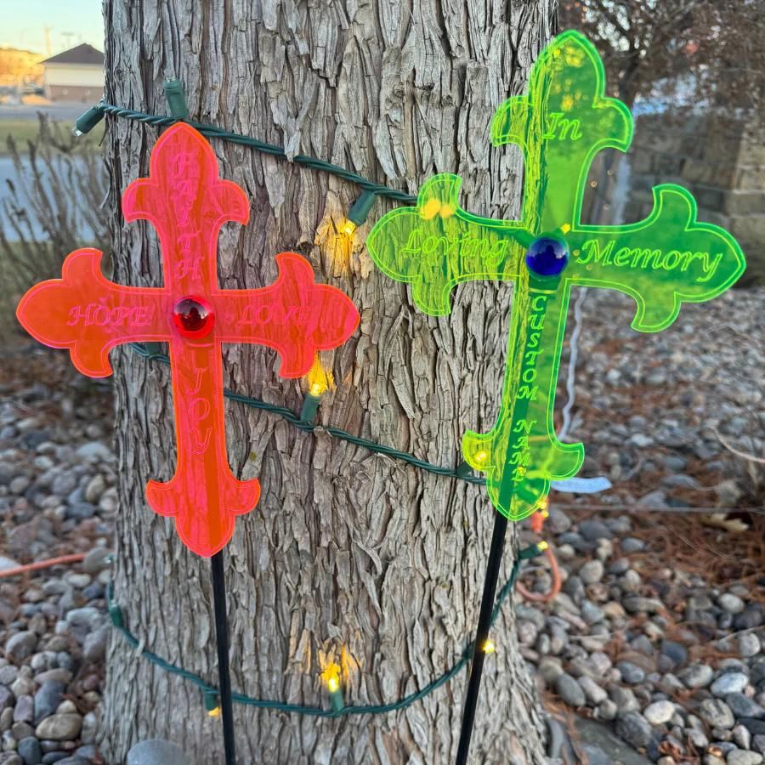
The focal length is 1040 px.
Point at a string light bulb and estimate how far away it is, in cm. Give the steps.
Location: (314, 392)
Edge pixels: (306, 422), (318, 357)
Span in pixels = sqrt((318 - 306)^2 + (422 - 357)^2) = 66 px
Actual span ≈ 3.7 cm
Distance from the camera = focal length * actual span / span in pixels = 1040 * 3.7 / 66 = 58.3 cm
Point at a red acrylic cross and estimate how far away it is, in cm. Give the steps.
Location: (189, 324)
Edge pixels: (166, 133), (220, 548)
Span in pixels = sqrt((220 - 166)^2 + (548 - 133)^2) = 418 px
Actual span ≈ 20.9 cm
Distance from the camera = focal length * actual span / span in pixels = 1040 * 20.9 / 418 = 52.0 cm
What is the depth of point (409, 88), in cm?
55.6
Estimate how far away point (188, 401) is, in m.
0.527
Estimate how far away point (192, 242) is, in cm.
50.7
